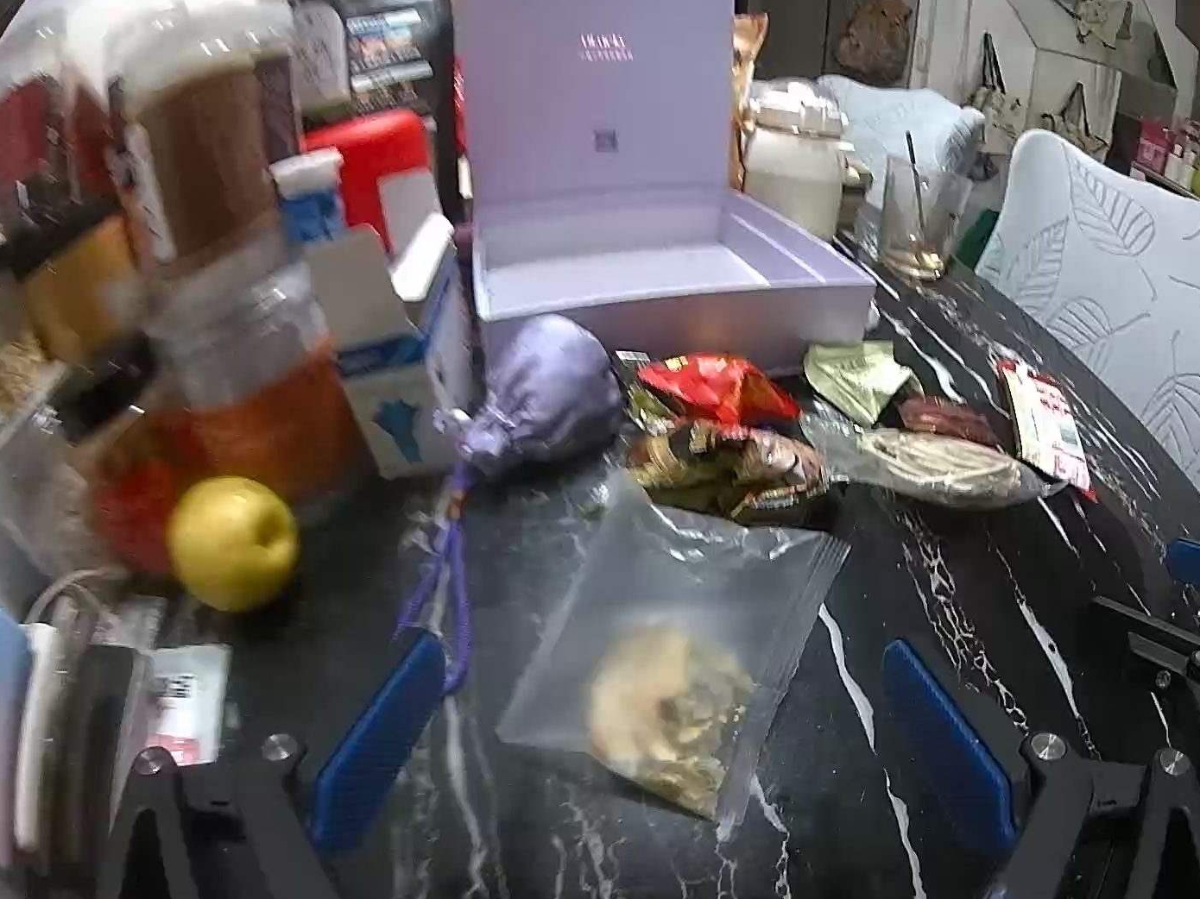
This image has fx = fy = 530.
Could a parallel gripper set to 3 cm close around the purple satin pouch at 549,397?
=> no
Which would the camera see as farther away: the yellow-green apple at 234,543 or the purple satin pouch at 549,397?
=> the purple satin pouch
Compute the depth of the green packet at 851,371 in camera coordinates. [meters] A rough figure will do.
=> approx. 0.28 m
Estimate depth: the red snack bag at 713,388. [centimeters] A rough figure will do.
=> approx. 23 cm
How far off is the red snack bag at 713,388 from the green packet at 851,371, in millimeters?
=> approx. 102 mm
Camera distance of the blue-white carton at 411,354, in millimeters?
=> approx. 188 mm
